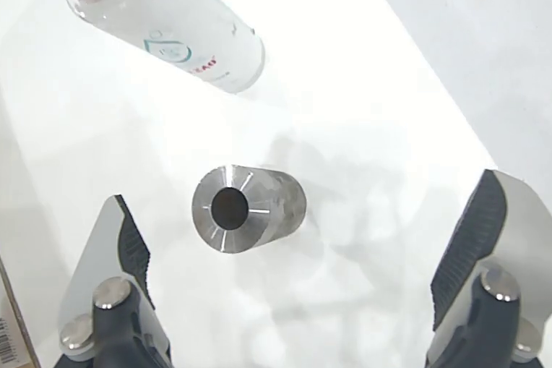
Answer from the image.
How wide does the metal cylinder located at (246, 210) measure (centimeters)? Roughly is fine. 3cm
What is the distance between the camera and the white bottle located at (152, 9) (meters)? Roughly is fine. 0.13m
